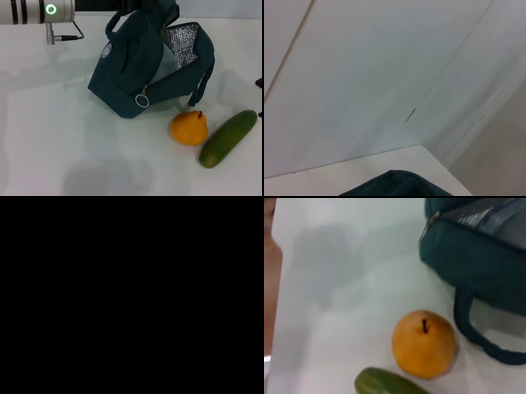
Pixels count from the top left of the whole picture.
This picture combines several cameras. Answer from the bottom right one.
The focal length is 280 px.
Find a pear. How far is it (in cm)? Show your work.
Pixel: (423, 344)
Edges: (407, 372), (440, 315)
Size in the image = √((440 - 407)² + (372 - 315)²) = 66 px
Physical size ≈ 7.3 cm
Distance from the camera = focal length × physical size / size in the image = 280 × 7.3 / 66 = 31.0 cm
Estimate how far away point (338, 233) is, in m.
0.450
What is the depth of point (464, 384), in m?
0.316
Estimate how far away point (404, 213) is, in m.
0.472
